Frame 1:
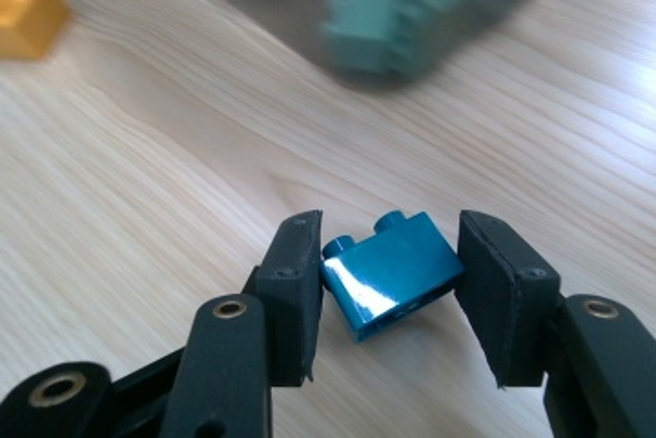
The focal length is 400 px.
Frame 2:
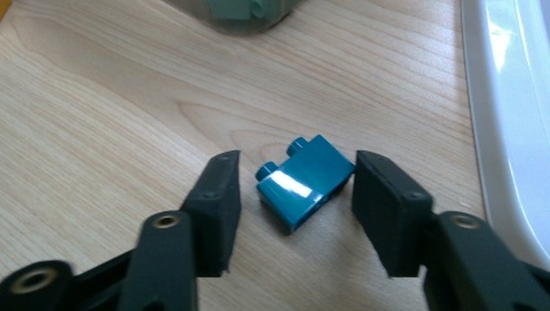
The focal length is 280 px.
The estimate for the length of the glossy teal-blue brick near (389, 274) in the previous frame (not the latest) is 28 millimetres.
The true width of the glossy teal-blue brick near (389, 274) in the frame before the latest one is 20 millimetres.
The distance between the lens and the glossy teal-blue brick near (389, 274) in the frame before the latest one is 90 millimetres.
